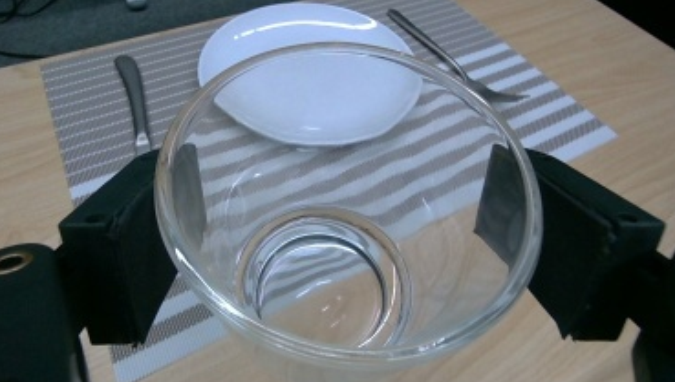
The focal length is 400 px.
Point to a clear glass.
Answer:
(346, 211)

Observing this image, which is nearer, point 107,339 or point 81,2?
point 107,339

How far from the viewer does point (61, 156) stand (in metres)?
0.297

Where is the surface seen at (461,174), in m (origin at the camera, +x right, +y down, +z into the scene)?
(0.033, -0.004, 0.108)

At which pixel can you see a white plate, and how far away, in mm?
(315, 92), 115 mm

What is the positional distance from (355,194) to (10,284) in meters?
0.105

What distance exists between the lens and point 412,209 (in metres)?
0.133

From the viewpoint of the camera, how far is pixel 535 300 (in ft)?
0.904

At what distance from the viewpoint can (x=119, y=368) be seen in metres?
0.221

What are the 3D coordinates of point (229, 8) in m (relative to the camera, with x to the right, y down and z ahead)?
(-0.413, -0.699, 1.479)

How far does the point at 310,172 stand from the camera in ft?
0.455

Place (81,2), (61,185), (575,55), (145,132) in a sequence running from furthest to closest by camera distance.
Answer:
(81,2) → (575,55) → (145,132) → (61,185)

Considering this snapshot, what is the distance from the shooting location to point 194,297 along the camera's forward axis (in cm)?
24.8

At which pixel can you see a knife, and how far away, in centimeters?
(134, 101), 32.7 centimeters

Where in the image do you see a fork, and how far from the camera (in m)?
(441,50), 0.411 m

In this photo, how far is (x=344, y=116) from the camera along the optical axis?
12.2 centimetres

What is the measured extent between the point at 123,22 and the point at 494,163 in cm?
161.5

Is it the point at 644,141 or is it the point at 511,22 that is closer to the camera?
the point at 644,141

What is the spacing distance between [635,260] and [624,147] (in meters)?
0.366

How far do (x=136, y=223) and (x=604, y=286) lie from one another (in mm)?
89

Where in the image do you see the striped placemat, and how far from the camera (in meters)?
(75,123), 0.315 meters

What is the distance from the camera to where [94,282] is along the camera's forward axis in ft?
0.232
